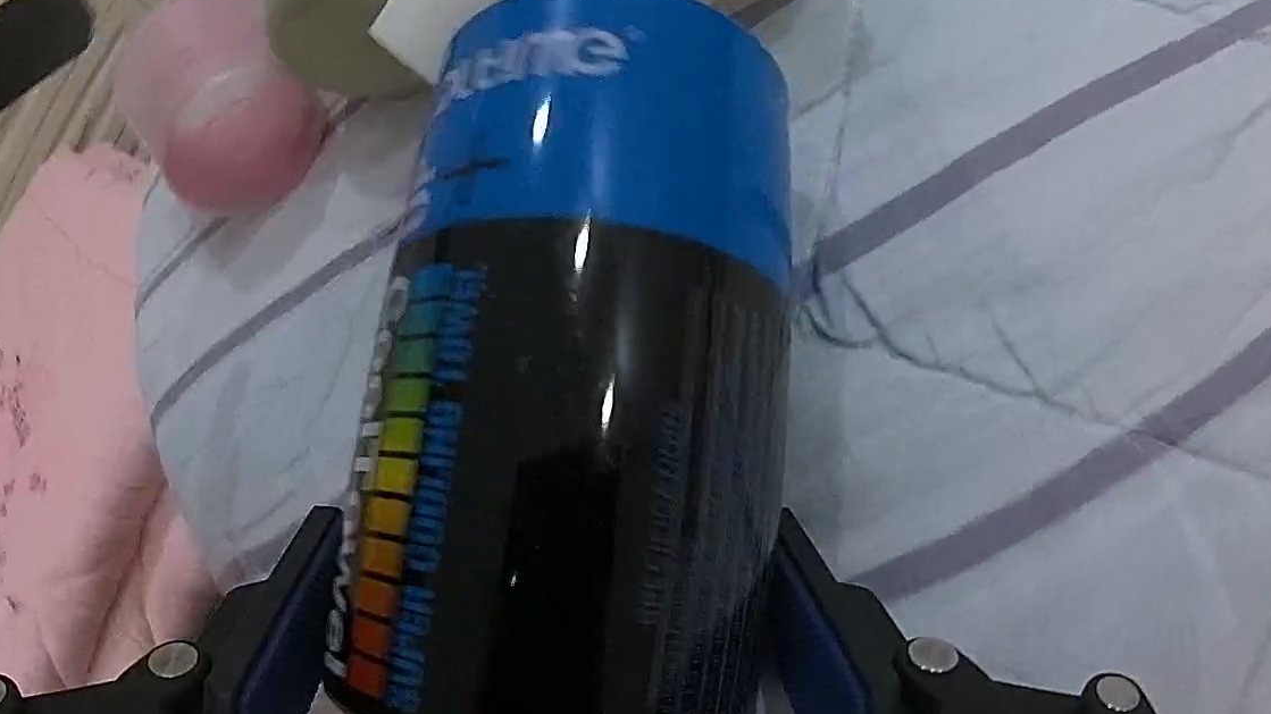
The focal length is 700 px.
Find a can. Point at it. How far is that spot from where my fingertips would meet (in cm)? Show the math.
Where the fingertips would meet: at (553, 537), depth ≈ 12.9 cm
Can: at (562, 505), depth ≈ 7.9 cm
Forward = object depth − fingertip depth = 7.9 − 12.9 = -5.0 cm
Right of the fingertips ≈ 0.1 cm
Down from the fingertips ≈ -1.8 cm
Distance = √(forward² + right² + down²) = √((-5.0)² + 0.1² + (-1.8)²) = 5.3 cm
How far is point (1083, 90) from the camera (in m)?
0.10
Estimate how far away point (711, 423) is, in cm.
8.6
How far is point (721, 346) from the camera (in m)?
0.09
